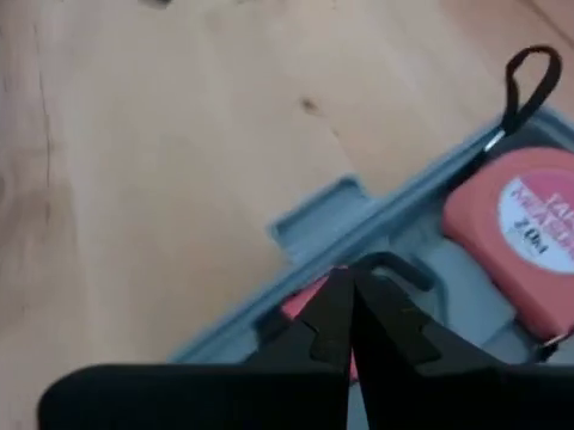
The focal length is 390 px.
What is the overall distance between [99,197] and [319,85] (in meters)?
0.126

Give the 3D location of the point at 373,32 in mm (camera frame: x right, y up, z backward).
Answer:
(49, 103, -216)

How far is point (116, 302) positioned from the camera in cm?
17.3

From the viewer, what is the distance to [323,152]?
18.8cm

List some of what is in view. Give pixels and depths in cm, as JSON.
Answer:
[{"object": "red tape measure", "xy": [543, 227], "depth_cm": 12.7}]

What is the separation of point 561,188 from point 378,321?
0.340 feet

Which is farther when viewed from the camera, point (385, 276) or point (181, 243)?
point (181, 243)

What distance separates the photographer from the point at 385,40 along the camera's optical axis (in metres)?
0.212

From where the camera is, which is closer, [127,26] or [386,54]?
[386,54]

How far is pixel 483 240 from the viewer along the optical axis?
13.0 centimetres

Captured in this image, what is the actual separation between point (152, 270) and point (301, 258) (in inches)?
2.88

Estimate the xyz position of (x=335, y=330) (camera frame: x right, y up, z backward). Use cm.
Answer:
(0.9, -2.0, -6.8)

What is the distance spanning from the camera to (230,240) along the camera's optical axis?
17.6 cm

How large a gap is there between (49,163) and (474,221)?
210mm

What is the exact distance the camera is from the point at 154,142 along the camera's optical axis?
20.7 centimetres

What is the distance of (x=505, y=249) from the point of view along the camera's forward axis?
12.7 centimetres

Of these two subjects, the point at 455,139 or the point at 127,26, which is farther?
the point at 127,26

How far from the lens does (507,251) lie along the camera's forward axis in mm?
127
